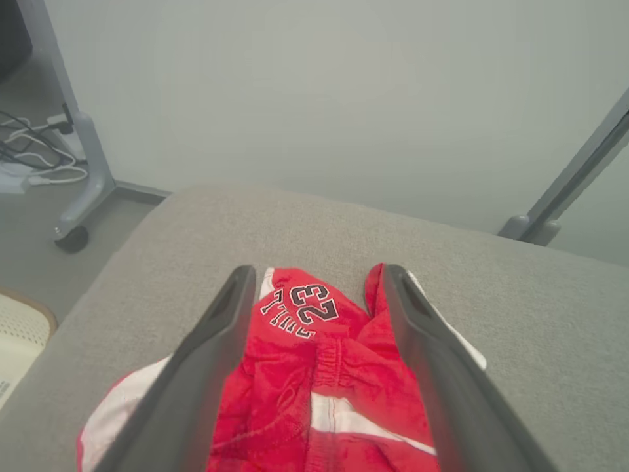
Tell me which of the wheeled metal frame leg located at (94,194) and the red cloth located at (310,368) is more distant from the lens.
I'd go with the wheeled metal frame leg.
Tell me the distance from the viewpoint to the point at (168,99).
Its depth is about 61.1 cm.
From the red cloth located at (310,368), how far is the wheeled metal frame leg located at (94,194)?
Close to 78.4 cm.
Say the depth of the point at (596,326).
Around 29.4 cm.
